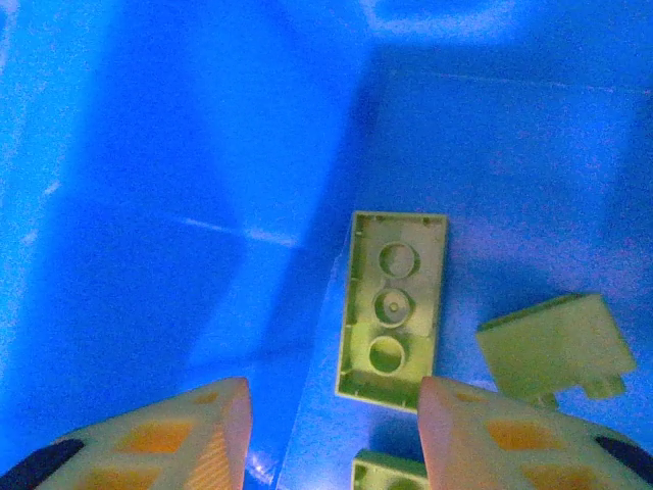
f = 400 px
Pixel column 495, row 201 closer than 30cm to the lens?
yes
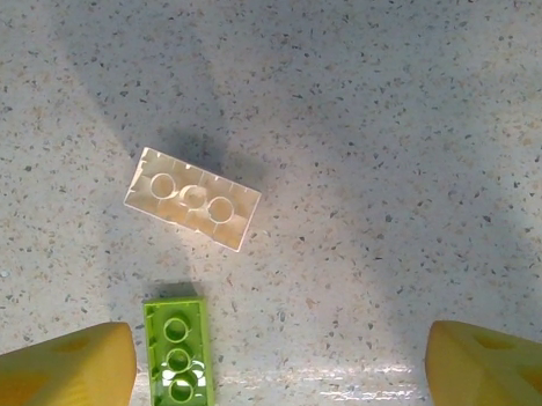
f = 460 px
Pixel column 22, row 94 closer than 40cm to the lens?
yes
